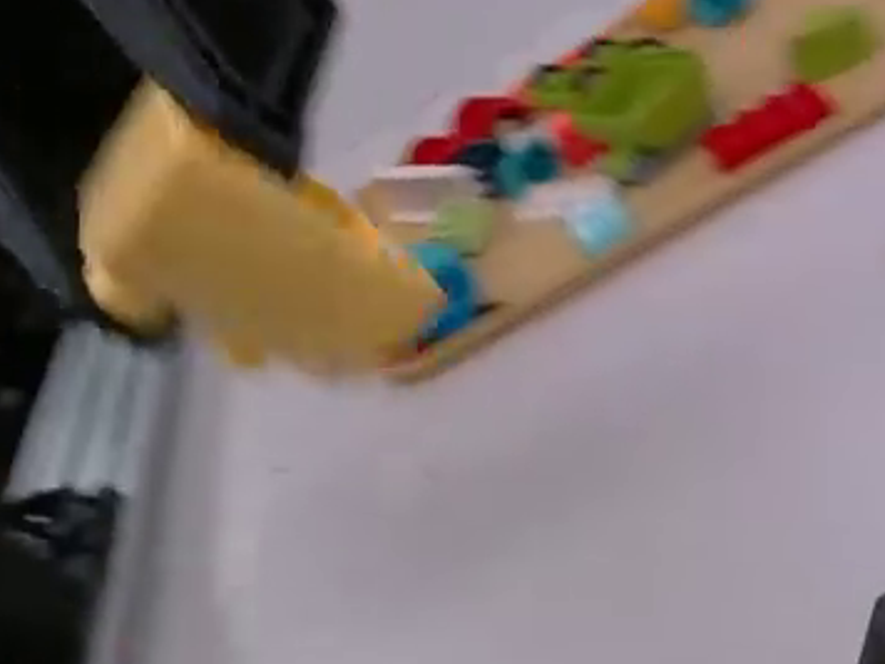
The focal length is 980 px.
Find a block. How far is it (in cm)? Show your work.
Location: (834, 41)
Opposite edges: (824, 11), (840, 74)
Span in the image = sqrt((840 - 824)^2 + (74 - 11)^2) = 65 px
Physical span: about 3.6 cm
Depth = focal length * physical span / span in the image = 980 * 3.6 / 65 = 54.3 cm
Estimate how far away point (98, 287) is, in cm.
11.2
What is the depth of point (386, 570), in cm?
46.5
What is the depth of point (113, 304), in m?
0.11
